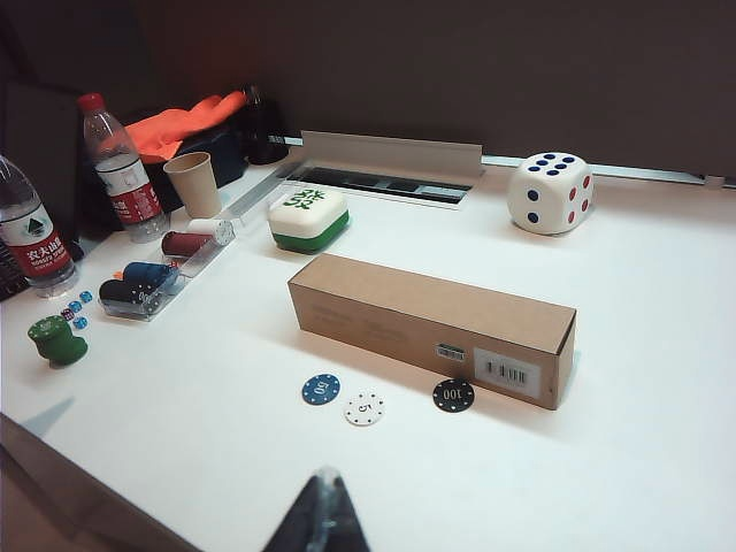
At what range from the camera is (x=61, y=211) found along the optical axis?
2.597ft

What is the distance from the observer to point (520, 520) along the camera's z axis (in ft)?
1.28

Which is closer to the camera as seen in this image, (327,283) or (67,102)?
(327,283)

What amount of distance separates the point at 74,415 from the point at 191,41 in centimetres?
78.8

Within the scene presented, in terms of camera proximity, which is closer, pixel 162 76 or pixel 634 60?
pixel 634 60

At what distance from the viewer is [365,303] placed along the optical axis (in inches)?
20.45

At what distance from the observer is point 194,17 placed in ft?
3.29

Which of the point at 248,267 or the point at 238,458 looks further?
the point at 248,267

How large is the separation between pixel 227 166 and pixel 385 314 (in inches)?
23.02

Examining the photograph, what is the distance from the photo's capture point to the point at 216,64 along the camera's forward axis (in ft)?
3.44

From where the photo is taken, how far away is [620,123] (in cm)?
72.2

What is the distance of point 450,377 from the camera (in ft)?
1.67

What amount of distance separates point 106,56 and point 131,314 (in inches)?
33.68

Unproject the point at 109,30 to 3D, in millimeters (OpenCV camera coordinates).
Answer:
(-595, -548, 1180)

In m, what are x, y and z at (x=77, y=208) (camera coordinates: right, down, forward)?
(-0.439, -0.097, 0.777)

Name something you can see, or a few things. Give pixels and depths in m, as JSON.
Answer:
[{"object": "white-and-green case", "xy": [308, 220], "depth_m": 0.703}, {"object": "black chip", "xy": [452, 397], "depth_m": 0.489}, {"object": "white chip", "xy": [363, 408], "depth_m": 0.495}, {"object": "rectangular box", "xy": [431, 324], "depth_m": 0.485}, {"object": "large die", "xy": [550, 194], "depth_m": 0.643}]

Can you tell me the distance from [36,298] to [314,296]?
46.5 centimetres

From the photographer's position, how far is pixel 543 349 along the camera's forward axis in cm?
43.3
